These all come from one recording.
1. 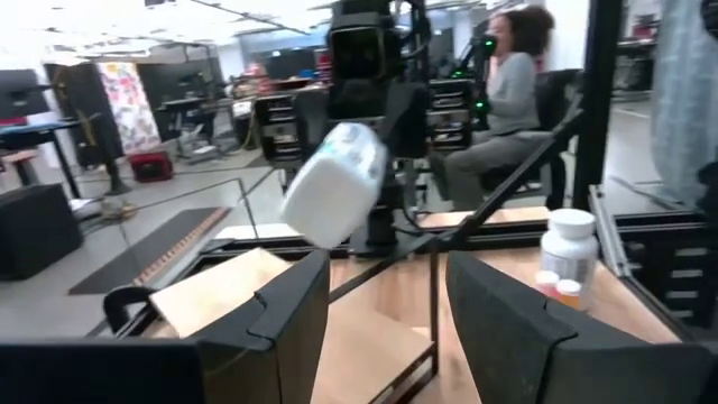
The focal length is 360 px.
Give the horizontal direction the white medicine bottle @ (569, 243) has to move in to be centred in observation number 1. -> Left.
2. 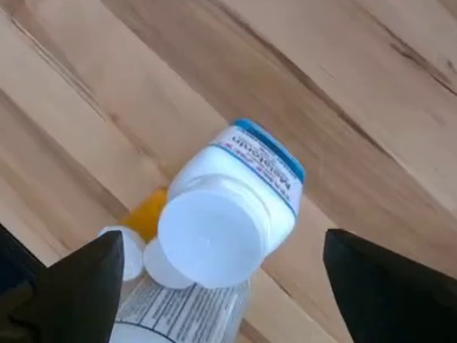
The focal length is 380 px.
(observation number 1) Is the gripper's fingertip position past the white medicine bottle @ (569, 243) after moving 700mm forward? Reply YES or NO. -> YES.
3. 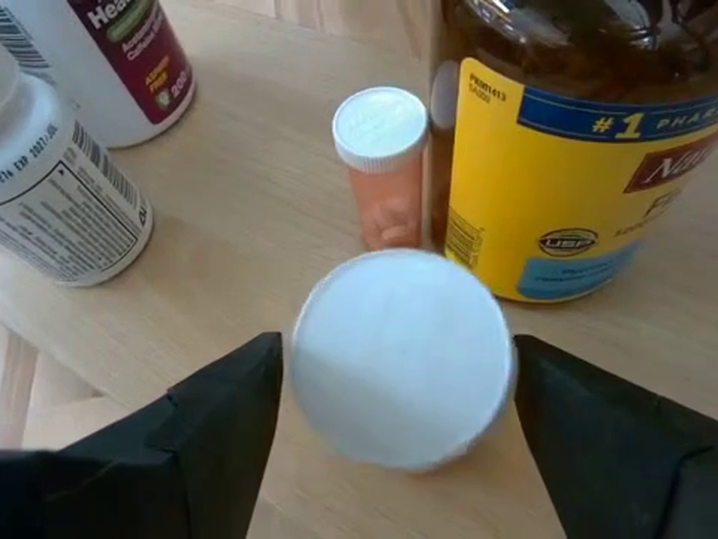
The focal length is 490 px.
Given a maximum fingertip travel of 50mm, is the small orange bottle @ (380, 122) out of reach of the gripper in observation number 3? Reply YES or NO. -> YES.
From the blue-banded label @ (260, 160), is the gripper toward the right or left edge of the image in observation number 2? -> Left.
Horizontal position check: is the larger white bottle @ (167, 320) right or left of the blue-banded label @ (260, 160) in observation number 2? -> Left.
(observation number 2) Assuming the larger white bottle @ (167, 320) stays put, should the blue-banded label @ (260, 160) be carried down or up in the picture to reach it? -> Down.
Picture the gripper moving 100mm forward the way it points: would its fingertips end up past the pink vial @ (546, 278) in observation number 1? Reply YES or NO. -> NO.
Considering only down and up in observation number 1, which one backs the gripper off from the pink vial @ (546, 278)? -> Up.
